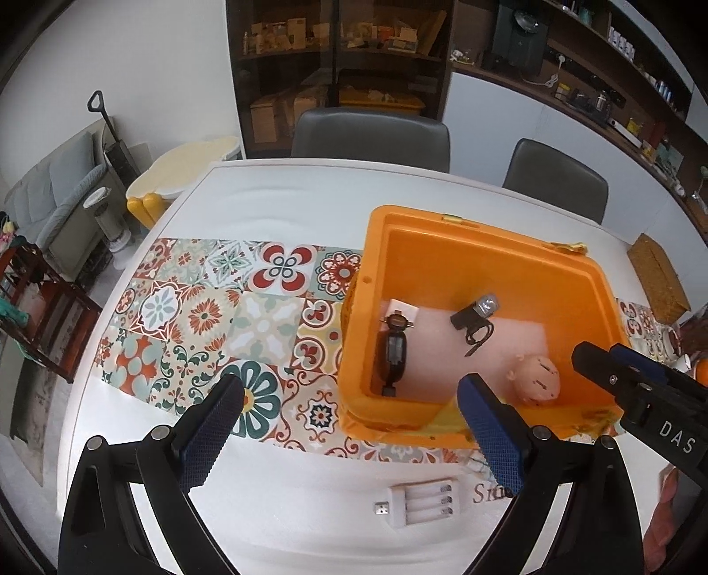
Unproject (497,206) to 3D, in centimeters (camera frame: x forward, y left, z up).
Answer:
(51.6, -32.4, 20.9)

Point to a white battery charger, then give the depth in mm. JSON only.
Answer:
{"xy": [423, 502], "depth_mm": 218}

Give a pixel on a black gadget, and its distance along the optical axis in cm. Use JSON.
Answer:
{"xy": [394, 354], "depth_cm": 25.4}

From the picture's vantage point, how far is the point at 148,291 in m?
0.360

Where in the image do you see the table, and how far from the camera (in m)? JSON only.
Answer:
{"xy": [283, 195], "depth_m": 0.497}

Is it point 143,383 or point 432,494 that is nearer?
point 432,494

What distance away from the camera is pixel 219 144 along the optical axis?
3.921ft

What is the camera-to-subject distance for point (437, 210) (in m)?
0.487

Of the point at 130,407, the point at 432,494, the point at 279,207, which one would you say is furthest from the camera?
the point at 279,207

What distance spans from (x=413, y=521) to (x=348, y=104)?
1.235m

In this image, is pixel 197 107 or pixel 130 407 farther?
pixel 197 107

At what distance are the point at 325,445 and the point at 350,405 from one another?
0.148 metres

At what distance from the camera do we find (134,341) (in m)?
0.309

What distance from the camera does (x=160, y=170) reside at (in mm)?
1076

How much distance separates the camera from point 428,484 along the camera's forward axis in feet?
0.752

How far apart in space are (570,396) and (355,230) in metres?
0.405

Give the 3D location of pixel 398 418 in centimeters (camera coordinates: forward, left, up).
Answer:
(14.4, -2.7, -6.7)

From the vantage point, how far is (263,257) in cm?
40.3

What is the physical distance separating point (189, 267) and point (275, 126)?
98.2cm

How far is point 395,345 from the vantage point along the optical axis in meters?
0.255
